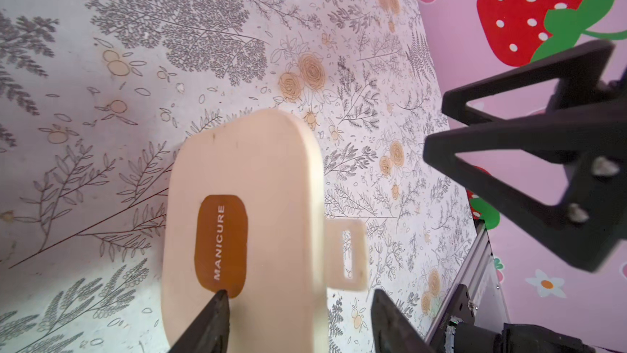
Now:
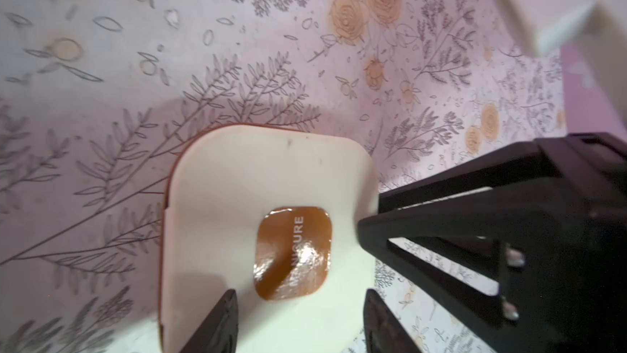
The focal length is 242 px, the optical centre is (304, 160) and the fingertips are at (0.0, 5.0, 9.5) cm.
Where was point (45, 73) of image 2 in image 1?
[105, 120]
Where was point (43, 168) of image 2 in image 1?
[99, 177]
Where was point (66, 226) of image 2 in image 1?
[110, 215]
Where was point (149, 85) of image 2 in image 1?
[165, 127]
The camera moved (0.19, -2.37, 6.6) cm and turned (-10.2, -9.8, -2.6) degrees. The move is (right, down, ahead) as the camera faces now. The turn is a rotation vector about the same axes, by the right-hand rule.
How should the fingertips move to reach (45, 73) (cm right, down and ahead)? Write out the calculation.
Match in image 1: (105, 120)
Lens distortion: small
Corrected for the turn = (105, 120) rotated by (10.2, 9.8, 2.6) degrees = (162, 74)
Disparity in x = 162 - 45 = 117 px
Pixels from centre = 162 - 304 = -142 px
Depth = (focal length × move right - pixels from centre × move ahead) / disparity = (242 × 0.19 - (-142) × 6.6) / 117 = (45.98 - (-937.2)) / 117 = 983.18 / 117 = 8.4 cm
Right of the camera = (x - centre x) × depth / focal length = (45 - 304) × 8.4 / 242 = -9.0 cm
Down from the camera = (y - centre y) × depth / focal length = (73 - 160) × 8.4 / 242 = -3.0 cm
From the fingertips = (right, down, depth) - fingertips = (-9.0, -3.0, 8.4) - (0.0, 5.0, 9.5) = (-9.0, -8.0, -1.1) cm
Between the fingers? no
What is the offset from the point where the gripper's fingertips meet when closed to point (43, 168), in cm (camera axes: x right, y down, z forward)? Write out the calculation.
Match in image 1: (99, 177)
Lens distortion: small
Corrected for the turn = (99, 177) rotated by (10.2, 9.8, 2.6) degrees = (161, 127)
Disparity in x = 161 - 43 = 118 px
Pixels from centre = 161 - 304 = -143 px
Depth = (focal length × move right - pixels from centre × move ahead) / disparity = (242 × 0.19 - (-143) × 6.6) / 118 = (45.98 - (-943.8)) / 118 = 989.78 / 118 = 8.4 cm
Right of the camera = (x - centre x) × depth / focal length = (43 - 304) × 8.4 / 242 = -9.1 cm
Down from the camera = (y - centre y) × depth / focal length = (168 - 160) × 8.4 / 242 = 0.3 cm
From the fingertips = (right, down, depth) - fingertips = (-9.1, 0.3, 8.4) - (0.0, 5.0, 9.5) = (-9.1, -4.7, -1.1) cm
Between the fingers? no
